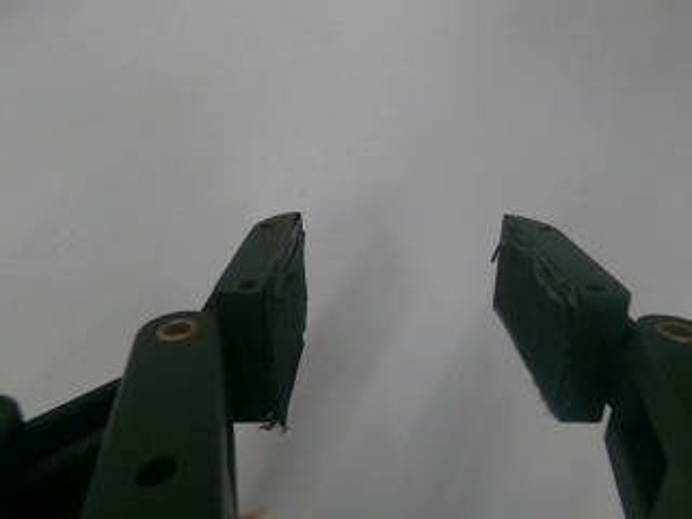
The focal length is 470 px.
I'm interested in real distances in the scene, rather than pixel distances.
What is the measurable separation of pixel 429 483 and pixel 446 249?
0.074 m

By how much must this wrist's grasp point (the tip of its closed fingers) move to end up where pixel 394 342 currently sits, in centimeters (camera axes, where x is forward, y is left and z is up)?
(4.2, -0.5, -3.1)

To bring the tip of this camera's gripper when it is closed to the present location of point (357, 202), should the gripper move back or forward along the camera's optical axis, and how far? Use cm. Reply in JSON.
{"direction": "forward", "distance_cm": 5.2}

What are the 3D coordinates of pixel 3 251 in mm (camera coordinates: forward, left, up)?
(144, 101, 2)

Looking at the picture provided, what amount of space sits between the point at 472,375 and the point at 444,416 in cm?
1.6

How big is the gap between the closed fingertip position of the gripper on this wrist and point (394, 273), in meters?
0.048

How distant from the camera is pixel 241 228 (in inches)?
6.02

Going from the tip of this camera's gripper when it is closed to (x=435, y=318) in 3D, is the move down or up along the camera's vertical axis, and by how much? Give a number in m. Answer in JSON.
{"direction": "down", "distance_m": 0.024}

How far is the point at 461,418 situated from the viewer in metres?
0.146

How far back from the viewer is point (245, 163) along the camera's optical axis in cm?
15.8

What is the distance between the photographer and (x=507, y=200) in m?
0.165

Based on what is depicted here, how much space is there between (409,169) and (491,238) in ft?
0.123

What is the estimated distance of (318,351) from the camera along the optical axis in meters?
0.146

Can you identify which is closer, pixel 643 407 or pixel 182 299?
pixel 643 407

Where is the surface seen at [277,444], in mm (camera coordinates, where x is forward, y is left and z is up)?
(138, 20, -54)

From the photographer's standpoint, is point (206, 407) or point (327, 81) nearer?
point (206, 407)

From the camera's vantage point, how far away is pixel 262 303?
0.257 feet

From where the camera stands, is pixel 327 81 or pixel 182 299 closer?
pixel 182 299

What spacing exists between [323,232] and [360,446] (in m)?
0.068

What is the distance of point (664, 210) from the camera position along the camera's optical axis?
171 mm

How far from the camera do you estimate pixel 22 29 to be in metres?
0.161

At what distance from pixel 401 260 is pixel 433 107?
60 millimetres

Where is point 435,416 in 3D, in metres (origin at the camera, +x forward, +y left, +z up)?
(0.145, -0.028, -0.049)

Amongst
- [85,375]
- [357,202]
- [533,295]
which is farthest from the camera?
[357,202]

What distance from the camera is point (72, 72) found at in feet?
0.523

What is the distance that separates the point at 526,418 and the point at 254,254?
4.25 inches

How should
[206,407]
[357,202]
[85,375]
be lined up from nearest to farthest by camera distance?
1. [206,407]
2. [85,375]
3. [357,202]
